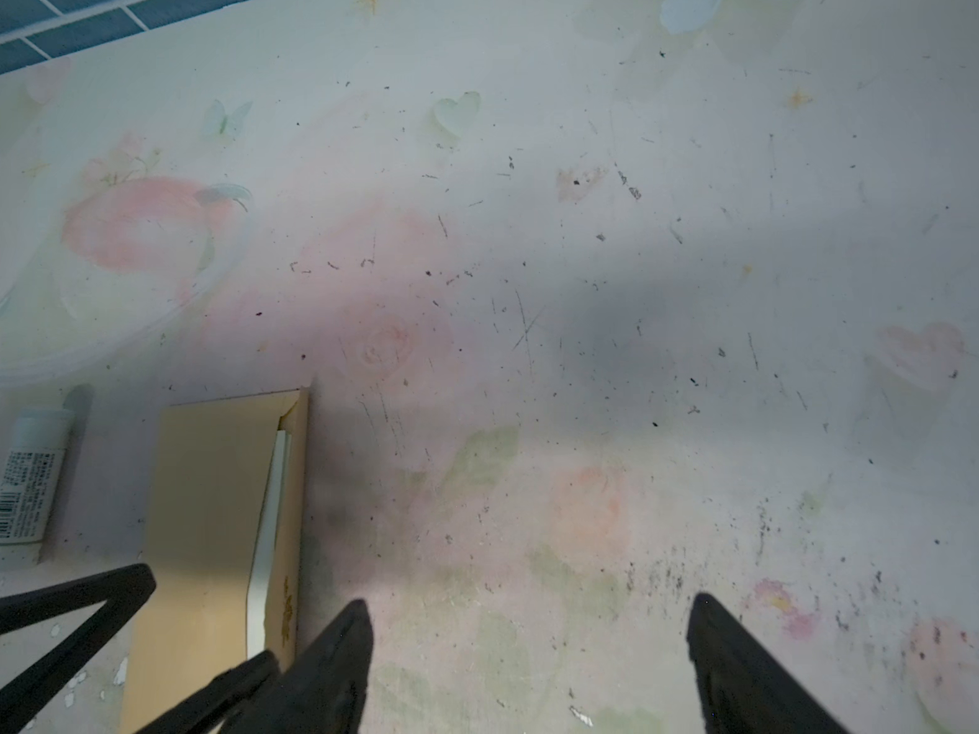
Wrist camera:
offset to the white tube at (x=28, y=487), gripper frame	Left by 31.5 cm; down by 9.0 cm; forward by 15.2 cm
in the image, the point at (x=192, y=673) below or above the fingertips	Below
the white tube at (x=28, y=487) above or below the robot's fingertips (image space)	Above
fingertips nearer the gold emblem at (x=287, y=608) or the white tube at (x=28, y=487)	The gold emblem
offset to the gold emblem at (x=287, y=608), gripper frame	Left by 12.9 cm; down by 12.3 cm; forward by 9.4 cm
